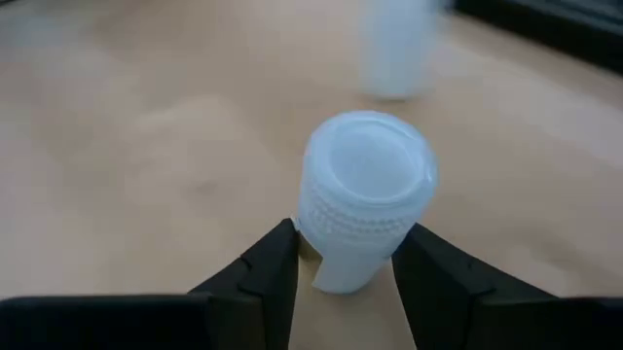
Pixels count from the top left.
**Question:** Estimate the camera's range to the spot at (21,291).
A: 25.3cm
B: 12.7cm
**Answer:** B

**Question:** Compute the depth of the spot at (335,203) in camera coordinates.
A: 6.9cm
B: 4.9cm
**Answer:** A

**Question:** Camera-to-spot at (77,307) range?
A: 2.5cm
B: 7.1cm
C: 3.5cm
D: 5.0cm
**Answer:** C

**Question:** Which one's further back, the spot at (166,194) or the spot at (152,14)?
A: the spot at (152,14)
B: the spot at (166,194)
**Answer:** A

